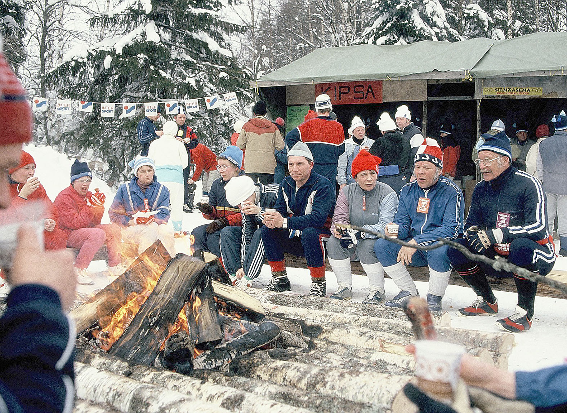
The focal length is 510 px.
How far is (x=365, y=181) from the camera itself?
5.19 m

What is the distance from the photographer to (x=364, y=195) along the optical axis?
207 inches

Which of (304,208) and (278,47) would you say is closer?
(304,208)

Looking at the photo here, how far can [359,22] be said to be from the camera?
21250mm

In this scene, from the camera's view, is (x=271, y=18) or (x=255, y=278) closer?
(x=255, y=278)

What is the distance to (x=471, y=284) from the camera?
4602 mm

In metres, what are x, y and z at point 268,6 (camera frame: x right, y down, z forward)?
(-0.77, -10.09, 25.67)

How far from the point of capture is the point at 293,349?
3.25 m

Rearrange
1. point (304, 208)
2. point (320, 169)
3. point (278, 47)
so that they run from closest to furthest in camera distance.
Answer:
point (304, 208), point (320, 169), point (278, 47)

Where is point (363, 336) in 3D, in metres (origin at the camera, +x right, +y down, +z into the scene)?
(0.53, 0.86, 3.37)

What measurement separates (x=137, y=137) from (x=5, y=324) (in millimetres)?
13300

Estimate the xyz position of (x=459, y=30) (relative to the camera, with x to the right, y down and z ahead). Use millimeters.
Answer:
(6667, -6681, 19250)

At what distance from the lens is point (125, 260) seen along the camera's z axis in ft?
19.8

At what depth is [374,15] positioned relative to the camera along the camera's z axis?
63.9 feet

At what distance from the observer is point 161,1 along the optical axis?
13867 millimetres

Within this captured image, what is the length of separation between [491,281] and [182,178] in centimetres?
521

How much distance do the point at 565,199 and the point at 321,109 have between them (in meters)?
3.76

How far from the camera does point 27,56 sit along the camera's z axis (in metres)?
17.7

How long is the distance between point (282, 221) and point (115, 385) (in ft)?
9.27

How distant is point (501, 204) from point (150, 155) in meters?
5.59

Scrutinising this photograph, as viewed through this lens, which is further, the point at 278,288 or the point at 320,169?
the point at 320,169

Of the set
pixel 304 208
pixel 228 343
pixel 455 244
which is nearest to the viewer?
pixel 455 244

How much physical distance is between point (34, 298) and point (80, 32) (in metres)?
19.9
